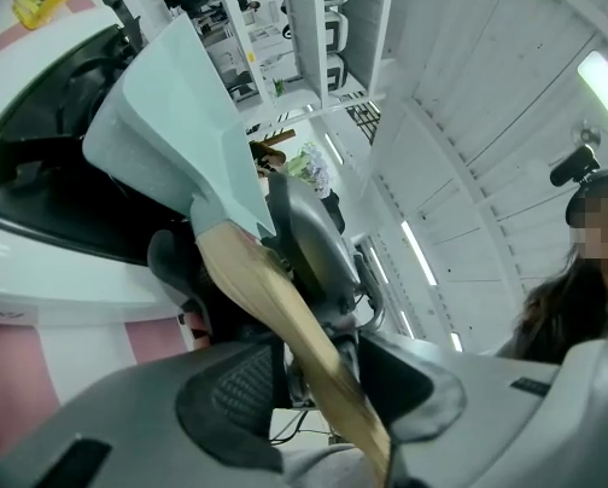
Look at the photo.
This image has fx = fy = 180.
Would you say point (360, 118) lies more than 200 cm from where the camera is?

Yes

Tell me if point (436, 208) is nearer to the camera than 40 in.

No

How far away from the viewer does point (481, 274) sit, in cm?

185.9 cm

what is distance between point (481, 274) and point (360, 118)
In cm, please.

434.3 cm

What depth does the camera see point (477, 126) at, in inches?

46.1 in

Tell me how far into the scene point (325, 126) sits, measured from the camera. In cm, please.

459.1 cm

